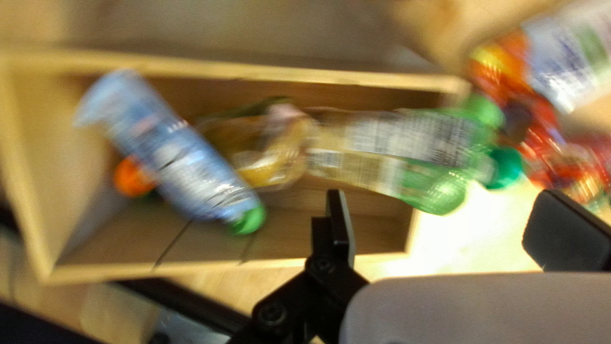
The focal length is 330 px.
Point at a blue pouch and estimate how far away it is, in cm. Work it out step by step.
Location: (172, 154)
Opposite edges: (91, 86), (258, 227)
Apparent span = sqrt((258 - 91)^2 + (227 - 86)^2) = 219 px
Actual span: about 15.3 cm
Distance = focal length * actual span / apparent span = 330 * 15.3 / 219 = 23.1 cm
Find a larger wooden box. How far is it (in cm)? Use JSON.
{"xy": [223, 68], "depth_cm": 19.3}
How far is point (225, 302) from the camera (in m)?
0.40
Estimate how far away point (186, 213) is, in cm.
30.8
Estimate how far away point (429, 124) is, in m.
0.23
